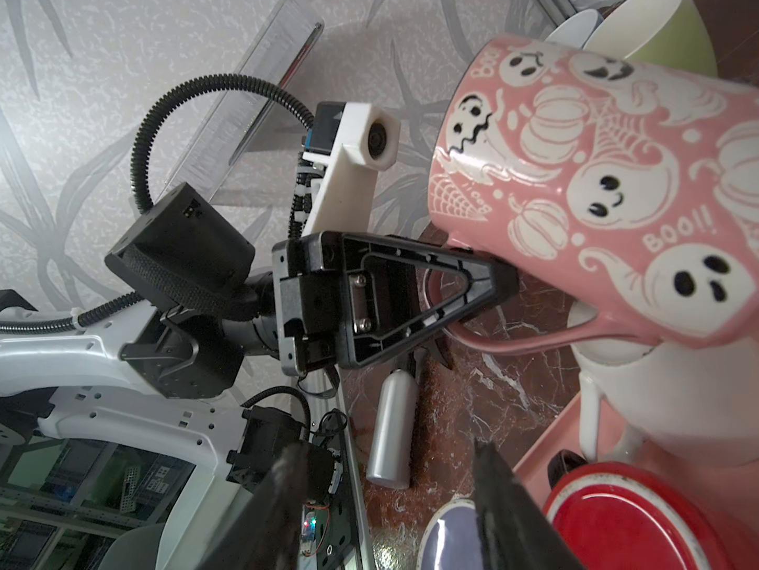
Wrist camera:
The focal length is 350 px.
Query: Suppose a toy car drives from the white mug @ x=706, y=401 straight to the photo's left side. Does it have to cross the middle of the photo?
Result: yes
Query: Suppose a sound pulse were emitted from the camera. Which would it hit later, the pink mug @ x=664, y=189 or the white mug @ x=706, y=401?
Result: the white mug
Query: Which direction of camera yaw, right or left, would bring the pink mug @ x=664, y=189 closer to the middle of the image?
Result: right
Query: Would panning the wrist camera slightly left bring the pink mug @ x=664, y=189 nearer the image centre?
Result: no
